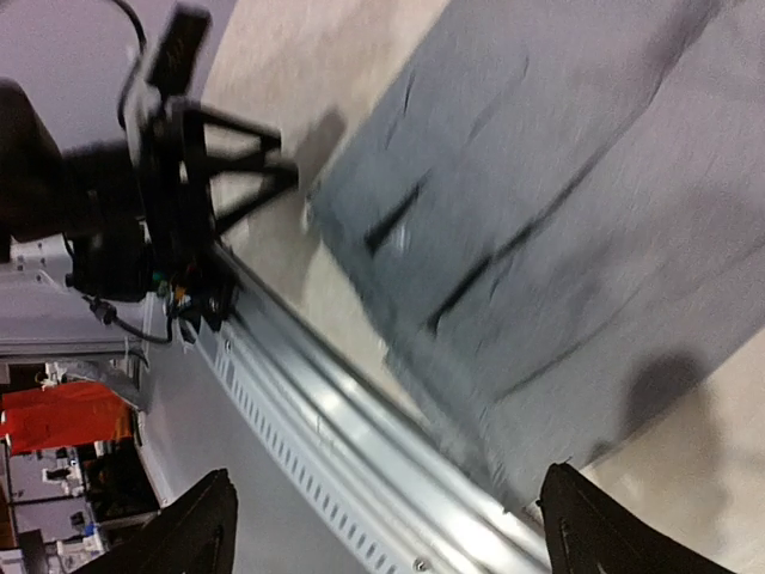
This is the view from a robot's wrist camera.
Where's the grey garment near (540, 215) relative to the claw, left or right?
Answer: Right
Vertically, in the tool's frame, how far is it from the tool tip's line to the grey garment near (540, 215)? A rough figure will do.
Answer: 4 cm up
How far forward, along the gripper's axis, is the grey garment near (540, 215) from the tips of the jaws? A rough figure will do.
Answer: 11 cm
